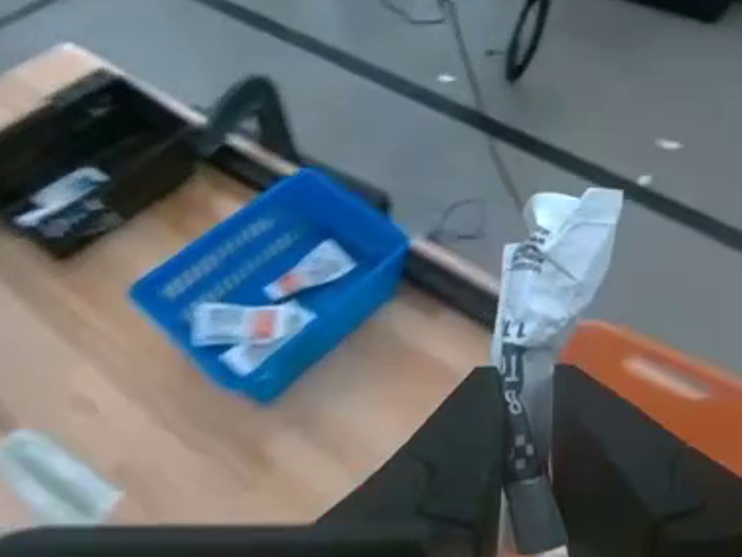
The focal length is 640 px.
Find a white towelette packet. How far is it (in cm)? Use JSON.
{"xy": [555, 265], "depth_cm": 10.2}
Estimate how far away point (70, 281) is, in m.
0.480
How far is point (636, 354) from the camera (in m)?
0.362
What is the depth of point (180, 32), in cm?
221.1
